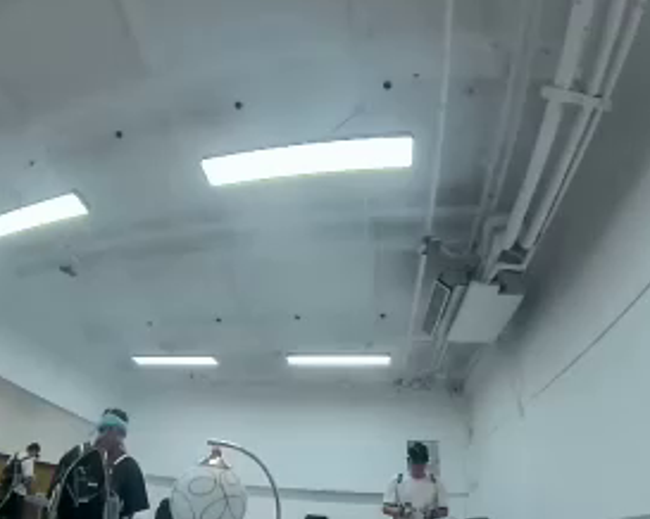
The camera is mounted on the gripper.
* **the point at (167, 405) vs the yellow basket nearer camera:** Yellow basket not found.
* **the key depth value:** Key not found.
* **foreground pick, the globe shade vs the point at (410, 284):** The globe shade.
